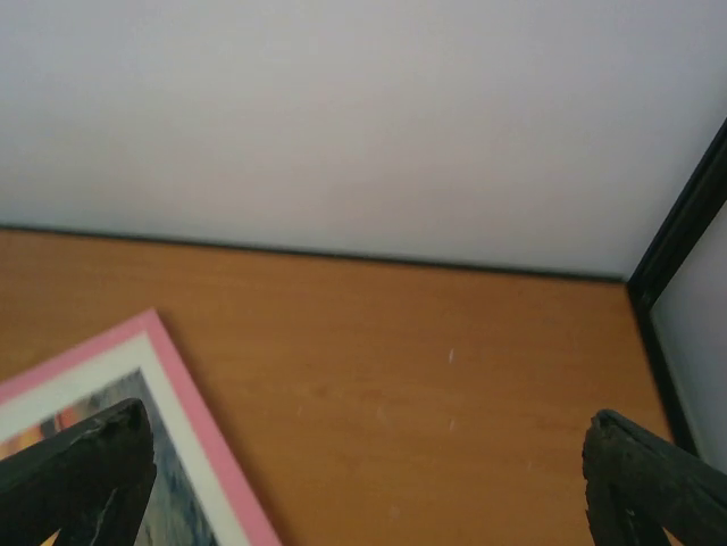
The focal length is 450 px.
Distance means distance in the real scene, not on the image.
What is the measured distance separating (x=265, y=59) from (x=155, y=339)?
0.335 m

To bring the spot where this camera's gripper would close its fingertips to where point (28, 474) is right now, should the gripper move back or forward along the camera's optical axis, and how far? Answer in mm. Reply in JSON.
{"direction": "back", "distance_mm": 34}

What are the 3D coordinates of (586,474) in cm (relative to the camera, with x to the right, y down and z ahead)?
(4.8, 4.3, 9.3)

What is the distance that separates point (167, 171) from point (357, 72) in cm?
28.7

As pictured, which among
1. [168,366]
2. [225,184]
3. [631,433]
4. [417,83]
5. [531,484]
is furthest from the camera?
[225,184]

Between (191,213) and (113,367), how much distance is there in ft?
0.759

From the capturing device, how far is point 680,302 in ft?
1.674

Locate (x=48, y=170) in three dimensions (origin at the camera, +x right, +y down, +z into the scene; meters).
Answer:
(-0.435, -0.139, 0.607)

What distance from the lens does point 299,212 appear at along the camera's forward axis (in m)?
0.587

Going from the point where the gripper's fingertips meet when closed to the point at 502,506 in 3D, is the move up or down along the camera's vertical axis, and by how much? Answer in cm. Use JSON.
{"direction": "down", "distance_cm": 17.3}

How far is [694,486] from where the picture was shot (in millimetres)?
63

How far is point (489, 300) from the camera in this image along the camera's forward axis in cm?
54.6

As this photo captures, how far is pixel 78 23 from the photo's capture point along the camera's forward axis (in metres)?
0.452

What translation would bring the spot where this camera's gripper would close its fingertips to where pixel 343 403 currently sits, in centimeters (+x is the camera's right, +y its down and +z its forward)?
(-2.2, 10.4, 36.3)

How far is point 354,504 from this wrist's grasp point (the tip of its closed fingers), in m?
0.343

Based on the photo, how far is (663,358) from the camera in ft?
1.617

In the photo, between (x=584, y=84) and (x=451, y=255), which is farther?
(x=451, y=255)

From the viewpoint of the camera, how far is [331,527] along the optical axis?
379 mm

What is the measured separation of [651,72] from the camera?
403 millimetres

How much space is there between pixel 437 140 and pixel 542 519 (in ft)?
1.235

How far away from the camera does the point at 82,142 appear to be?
1.845 feet

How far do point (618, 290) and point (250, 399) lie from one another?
0.457m

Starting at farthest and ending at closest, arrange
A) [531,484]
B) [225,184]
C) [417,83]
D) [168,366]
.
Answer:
[225,184] > [168,366] > [417,83] > [531,484]

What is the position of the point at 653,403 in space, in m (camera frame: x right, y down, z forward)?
(0.294, 0.134, 0.445)

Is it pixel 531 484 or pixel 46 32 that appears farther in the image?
pixel 46 32

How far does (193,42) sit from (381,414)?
1.382 feet

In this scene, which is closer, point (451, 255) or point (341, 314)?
point (341, 314)
